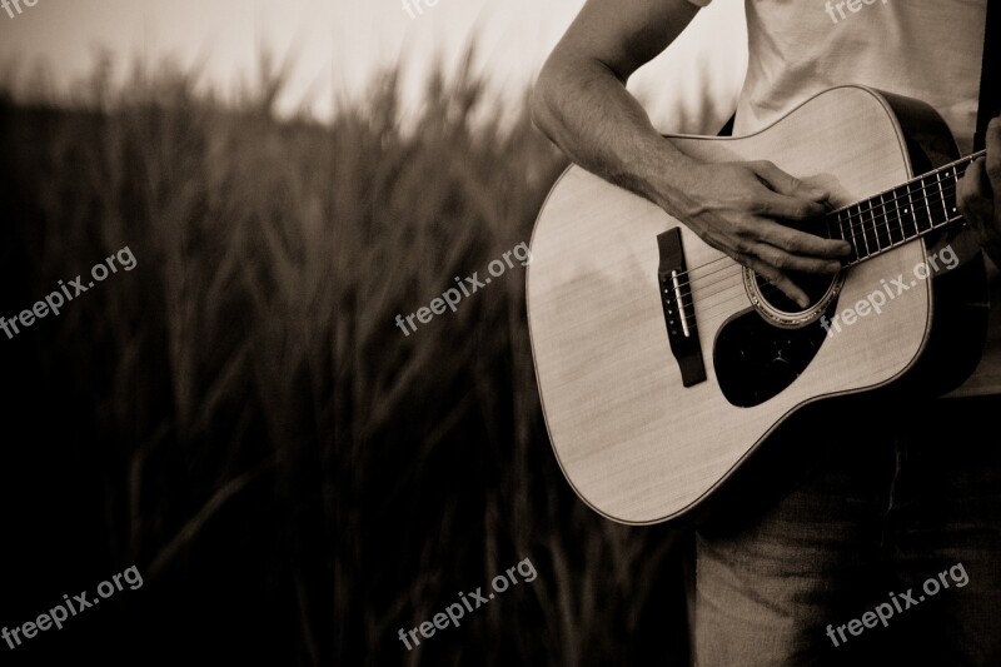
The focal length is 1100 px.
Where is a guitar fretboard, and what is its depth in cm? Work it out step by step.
Pixel: (900, 213)
Endpoints: (828, 237), (984, 154)
Size in pixels = √((984 − 828)² + (237 − 154)²) = 177 px
Actual size ≈ 16.1 cm
Distance = focal length × actual size ÷ size in pixels = 1100 × 16.1 ÷ 177 = 100.1 cm
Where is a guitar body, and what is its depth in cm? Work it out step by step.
Pixel: (737, 342)
Endpoints: (546, 421), (955, 158)
Size in pixels = √((955 − 546)² + (421 − 158)²) = 486 px
Actual size ≈ 51.0 cm
Distance = focal length × actual size ÷ size in pixels = 1100 × 51.0 ÷ 486 = 115.4 cm
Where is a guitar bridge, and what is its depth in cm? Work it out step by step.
Pixel: (680, 308)
Endpoints: (666, 232), (692, 384)
Size in pixels = √((692 − 666)² + (384 − 232)²) = 154 px
Actual size ≈ 16.8 cm
Distance = focal length × actual size ÷ size in pixels = 1100 × 16.8 ÷ 154 = 120.0 cm
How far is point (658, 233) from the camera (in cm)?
123.7
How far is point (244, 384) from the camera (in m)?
1.402
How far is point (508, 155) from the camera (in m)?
1.611
